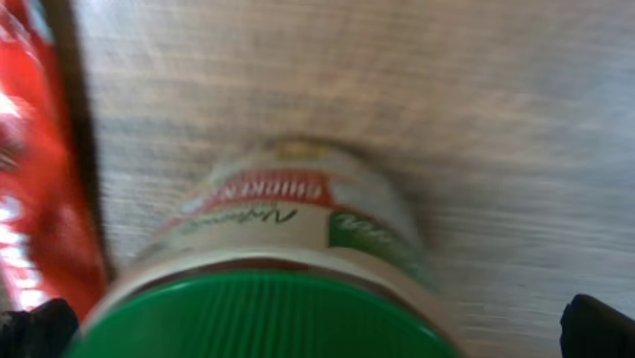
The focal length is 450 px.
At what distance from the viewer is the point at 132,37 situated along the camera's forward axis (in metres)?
0.109

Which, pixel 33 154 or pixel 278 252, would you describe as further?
pixel 33 154

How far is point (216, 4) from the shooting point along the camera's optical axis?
105mm

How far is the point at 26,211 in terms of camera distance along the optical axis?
113 millimetres

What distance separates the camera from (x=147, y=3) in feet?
0.347

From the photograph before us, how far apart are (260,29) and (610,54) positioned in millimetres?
86

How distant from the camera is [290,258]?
6.8 cm

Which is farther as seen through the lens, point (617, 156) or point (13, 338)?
point (617, 156)

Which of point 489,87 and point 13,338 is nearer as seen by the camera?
point 13,338

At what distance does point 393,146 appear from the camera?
0.116 metres

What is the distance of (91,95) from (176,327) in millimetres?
80

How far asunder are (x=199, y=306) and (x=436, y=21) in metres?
0.083

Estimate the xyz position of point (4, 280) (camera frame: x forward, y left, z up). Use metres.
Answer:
(0.135, 0.093, -0.030)

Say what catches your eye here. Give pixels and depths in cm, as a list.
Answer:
- lid (282,344): 5.5 cm

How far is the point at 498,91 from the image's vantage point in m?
0.110

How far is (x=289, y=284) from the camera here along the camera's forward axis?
0.206ft

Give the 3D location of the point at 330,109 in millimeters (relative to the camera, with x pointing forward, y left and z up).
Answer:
(113, -3, 18)
